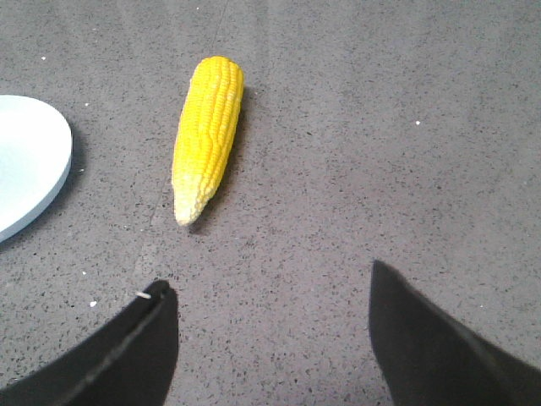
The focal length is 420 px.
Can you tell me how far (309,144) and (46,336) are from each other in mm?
261

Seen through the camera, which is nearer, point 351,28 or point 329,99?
point 329,99

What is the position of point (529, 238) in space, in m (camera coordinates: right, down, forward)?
(0.202, 0.035, 0.324)

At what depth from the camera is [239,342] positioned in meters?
0.280

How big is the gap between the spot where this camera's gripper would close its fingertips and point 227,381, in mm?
174

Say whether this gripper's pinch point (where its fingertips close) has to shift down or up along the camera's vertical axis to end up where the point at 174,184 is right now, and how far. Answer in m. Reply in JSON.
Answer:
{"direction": "up", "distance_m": 0.039}

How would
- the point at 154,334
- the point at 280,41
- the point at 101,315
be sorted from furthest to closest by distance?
the point at 280,41 → the point at 101,315 → the point at 154,334

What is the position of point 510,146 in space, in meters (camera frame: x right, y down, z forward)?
(0.221, -0.042, 0.384)

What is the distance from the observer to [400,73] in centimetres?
45.5

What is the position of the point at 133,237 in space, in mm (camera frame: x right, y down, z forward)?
(-107, 35, 332)

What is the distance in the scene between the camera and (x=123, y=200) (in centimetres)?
35.5

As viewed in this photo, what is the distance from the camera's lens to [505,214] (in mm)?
338

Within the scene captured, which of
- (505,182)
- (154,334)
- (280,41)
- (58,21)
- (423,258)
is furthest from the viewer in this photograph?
(58,21)

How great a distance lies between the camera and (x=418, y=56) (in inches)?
18.63

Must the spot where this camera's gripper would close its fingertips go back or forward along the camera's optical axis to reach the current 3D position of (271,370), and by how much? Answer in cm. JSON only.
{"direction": "forward", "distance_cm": 15.2}

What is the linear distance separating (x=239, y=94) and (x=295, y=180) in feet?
0.326

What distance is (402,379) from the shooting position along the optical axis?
0.095 meters

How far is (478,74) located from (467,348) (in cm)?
44.7

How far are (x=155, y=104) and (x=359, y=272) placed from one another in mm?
268

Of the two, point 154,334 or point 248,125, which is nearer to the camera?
point 154,334

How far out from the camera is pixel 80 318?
29.2cm

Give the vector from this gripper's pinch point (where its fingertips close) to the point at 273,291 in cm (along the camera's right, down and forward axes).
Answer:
(0.1, 3.9, 18.5)

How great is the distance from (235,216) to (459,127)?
0.765 feet

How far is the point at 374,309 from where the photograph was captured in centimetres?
11.5

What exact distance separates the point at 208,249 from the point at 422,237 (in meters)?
0.167

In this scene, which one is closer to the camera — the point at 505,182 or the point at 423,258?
the point at 423,258

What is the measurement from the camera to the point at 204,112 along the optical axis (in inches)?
14.03
